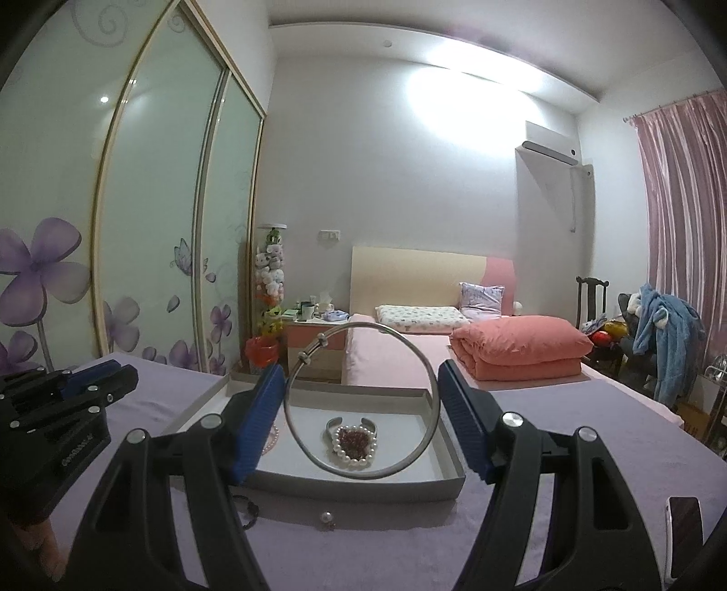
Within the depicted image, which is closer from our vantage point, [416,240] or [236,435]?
[236,435]

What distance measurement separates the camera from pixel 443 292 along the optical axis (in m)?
2.260

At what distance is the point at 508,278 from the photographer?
2.258 m

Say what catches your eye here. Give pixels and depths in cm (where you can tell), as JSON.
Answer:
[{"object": "small pearl stud", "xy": [326, 517], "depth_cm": 19.2}, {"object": "shallow grey cardboard tray", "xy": [448, 477]}, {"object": "silver open cuff", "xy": [334, 425], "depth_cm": 35.3}, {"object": "thin silver metal bangle", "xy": [361, 475]}]

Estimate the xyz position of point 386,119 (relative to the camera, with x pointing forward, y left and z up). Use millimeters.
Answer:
(2139, -219, 1585)

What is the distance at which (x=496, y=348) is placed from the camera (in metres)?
1.131

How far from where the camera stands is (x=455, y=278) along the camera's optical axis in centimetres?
225.2

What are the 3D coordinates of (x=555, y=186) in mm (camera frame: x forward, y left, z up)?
(2241, -2022, 1157)

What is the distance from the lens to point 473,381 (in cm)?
118.2

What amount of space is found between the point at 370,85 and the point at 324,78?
44.9cm

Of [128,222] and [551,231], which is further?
[551,231]

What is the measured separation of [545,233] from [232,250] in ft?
9.314

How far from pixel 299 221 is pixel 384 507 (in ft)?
7.421

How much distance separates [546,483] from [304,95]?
290.9 centimetres

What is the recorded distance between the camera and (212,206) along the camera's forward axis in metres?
1.511

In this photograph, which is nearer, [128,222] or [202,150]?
[128,222]

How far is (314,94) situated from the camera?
2.084 meters

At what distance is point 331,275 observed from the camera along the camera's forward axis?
230.4 cm
